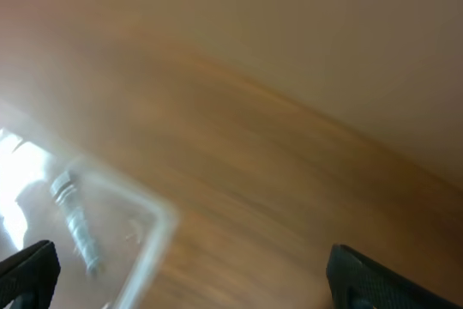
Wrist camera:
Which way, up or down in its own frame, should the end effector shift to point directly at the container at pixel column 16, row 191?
down
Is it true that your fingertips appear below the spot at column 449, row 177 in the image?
yes
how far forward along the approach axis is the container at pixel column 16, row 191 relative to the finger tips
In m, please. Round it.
approx. 0.27 m
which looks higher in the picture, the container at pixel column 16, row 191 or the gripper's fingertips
the container at pixel column 16, row 191
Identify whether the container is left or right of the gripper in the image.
left
